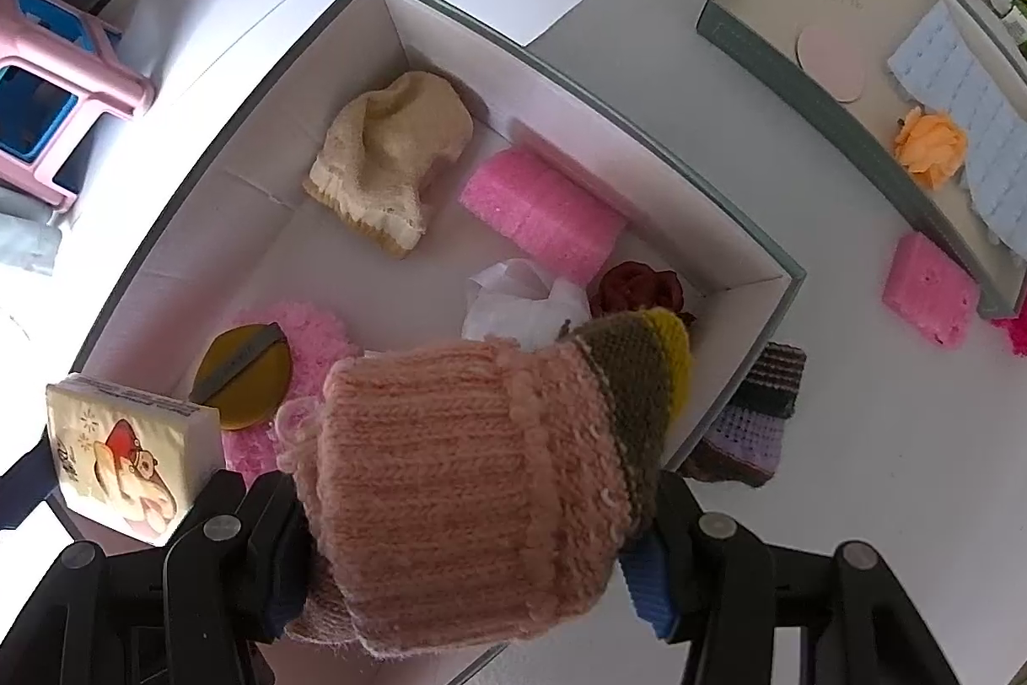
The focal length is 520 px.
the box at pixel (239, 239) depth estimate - 231 millimeters
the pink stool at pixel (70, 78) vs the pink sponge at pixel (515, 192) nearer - the pink sponge
